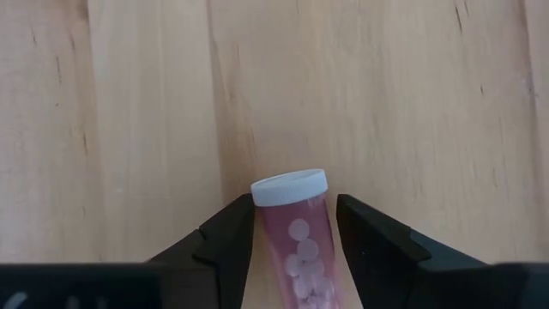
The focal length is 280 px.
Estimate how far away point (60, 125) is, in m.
0.11
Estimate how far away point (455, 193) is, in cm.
11.8
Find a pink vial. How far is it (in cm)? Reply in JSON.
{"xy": [296, 245], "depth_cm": 9.8}
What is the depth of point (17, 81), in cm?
10.6
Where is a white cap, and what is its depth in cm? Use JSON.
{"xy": [291, 188], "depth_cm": 9.5}
